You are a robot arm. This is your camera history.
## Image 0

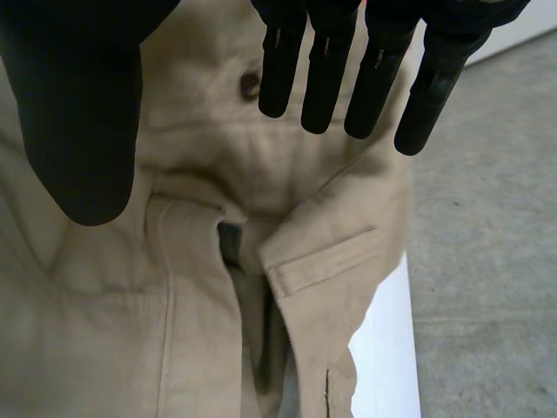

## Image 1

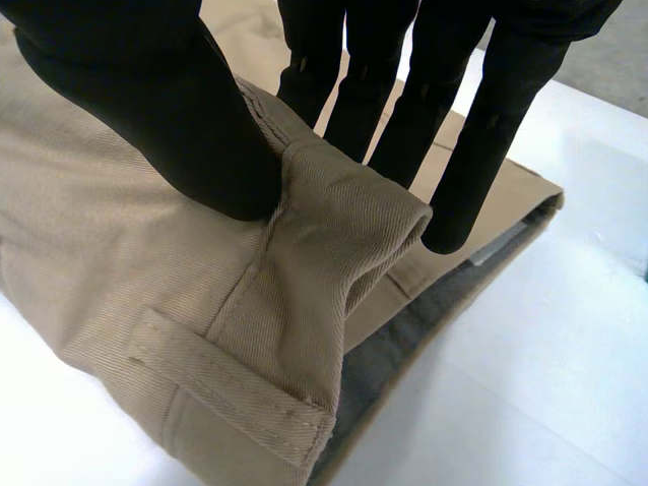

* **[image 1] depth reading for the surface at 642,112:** 538 mm
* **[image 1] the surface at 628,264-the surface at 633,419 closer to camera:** the surface at 633,419
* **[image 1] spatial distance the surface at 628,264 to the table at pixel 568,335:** 97 mm
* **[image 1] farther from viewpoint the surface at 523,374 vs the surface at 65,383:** the surface at 523,374
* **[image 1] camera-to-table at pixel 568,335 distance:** 225 mm
